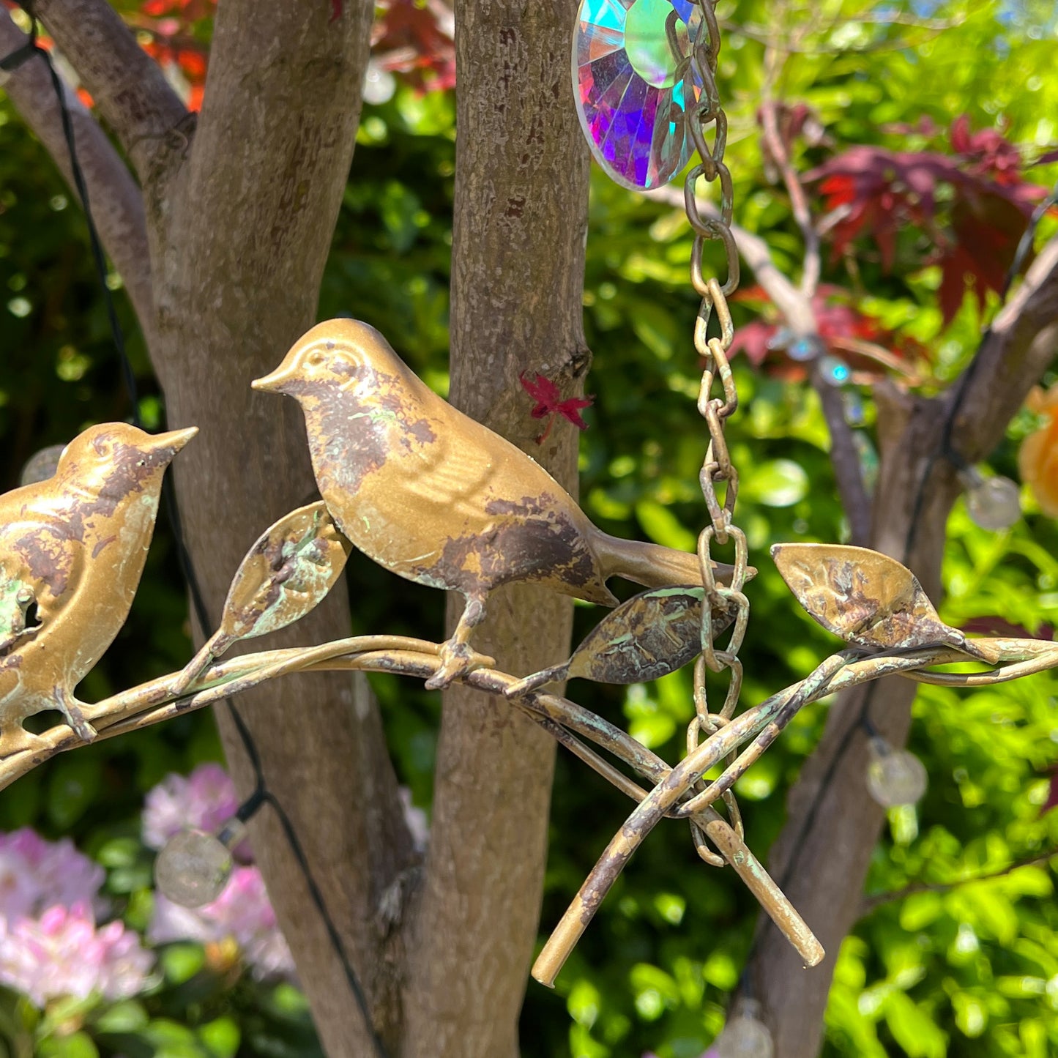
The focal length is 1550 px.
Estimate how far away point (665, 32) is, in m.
0.367
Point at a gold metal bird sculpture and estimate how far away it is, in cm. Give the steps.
Pixel: (447, 489)
Opposite edges: (274, 370), (613, 603)
Size in pixels = sqrt((613 - 274)^2 + (603 - 370)^2) = 411 px
True size ≈ 9.6 cm
Depth = focal length * true size / size in pixels = 1550 * 9.6 / 411 = 36.2 cm
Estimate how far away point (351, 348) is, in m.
0.368
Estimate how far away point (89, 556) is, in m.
0.359
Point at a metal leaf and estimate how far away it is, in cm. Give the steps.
Pixel: (862, 597)
Opposite edges: (772, 550), (974, 652)
Size in pixels = sqrt((974 - 772)^2 + (652 - 550)^2) = 226 px
True size ≈ 5.2 cm
Depth = focal length * true size / size in pixels = 1550 * 5.2 / 226 = 35.7 cm
